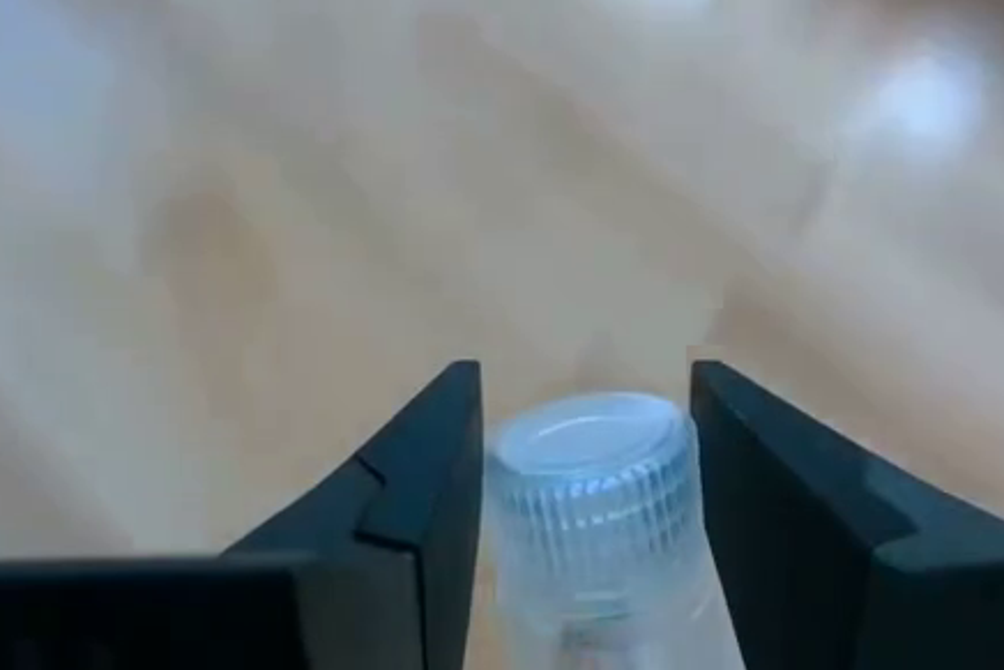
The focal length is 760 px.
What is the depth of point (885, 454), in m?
0.208
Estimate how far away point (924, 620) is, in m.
0.055
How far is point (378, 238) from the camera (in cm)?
22.6
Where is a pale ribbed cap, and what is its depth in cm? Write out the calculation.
Position in the image: (592, 457)
Edges: (584, 397), (604, 613)
Apparent size = √((604 - 584)² + (613 - 397)²) = 217 px
Actual size ≈ 2.9 cm
Distance = focal length × actual size / apparent size = 760 × 2.9 / 217 = 10.2 cm
